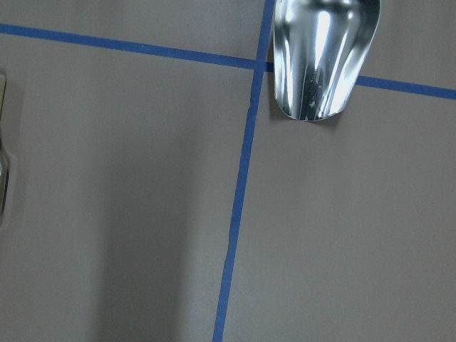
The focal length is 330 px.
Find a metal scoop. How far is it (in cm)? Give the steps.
Position in the image: (304, 31)
Opposite edges: (274, 60), (363, 60)
Span in pixels = 363 - 274 = 89 px
Physical span: about 8.2 cm
Distance from the camera = focal length * physical span / span in pixels = 330 * 8.2 / 89 = 30.4 cm
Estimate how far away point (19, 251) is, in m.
0.34
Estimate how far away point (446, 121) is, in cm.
33.7
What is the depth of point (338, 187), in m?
0.34
